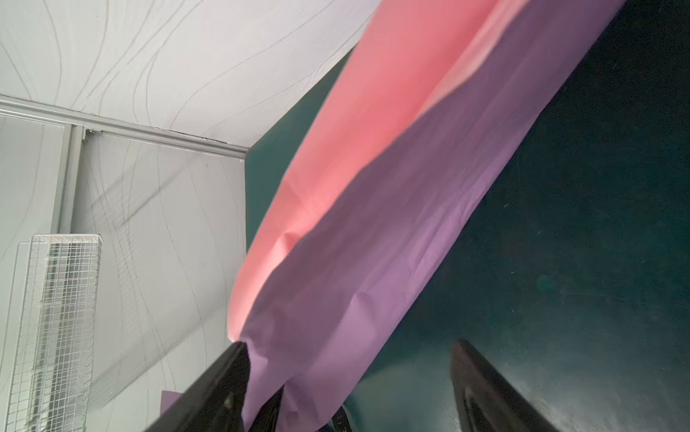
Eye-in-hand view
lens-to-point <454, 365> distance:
91 millimetres
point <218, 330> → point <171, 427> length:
772 millimetres
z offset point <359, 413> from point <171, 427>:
336 millimetres
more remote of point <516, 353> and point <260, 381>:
point <516, 353>
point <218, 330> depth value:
727 millimetres
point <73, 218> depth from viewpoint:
583 millimetres
